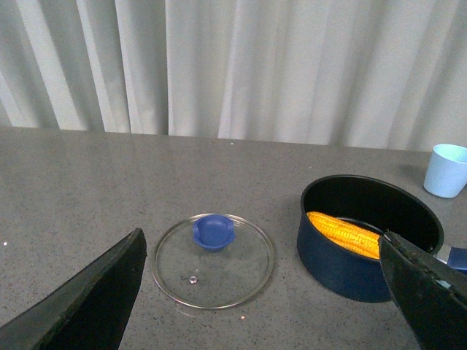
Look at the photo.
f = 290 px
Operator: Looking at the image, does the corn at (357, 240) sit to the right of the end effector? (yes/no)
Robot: Yes
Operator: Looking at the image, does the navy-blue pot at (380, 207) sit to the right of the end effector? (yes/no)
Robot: Yes
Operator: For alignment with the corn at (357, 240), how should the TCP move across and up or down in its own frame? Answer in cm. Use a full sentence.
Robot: To line the gripper up with the corn at (357, 240) in its own frame, it should move 14.9 centimetres to the right and 18.0 centimetres down.
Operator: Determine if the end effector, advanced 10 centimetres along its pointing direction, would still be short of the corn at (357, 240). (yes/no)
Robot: Yes
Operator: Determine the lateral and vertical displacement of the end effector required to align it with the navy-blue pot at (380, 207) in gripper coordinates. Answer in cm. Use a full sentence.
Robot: In the gripper frame, pointing the fingers straight at the navy-blue pot at (380, 207) calls for a shift of 21.4 centimetres to the right and 18.5 centimetres down.
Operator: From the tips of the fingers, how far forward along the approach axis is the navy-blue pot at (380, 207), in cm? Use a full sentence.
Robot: The forward distance from the fingertips along the approach axis to the navy-blue pot at (380, 207) is 27.9 centimetres.
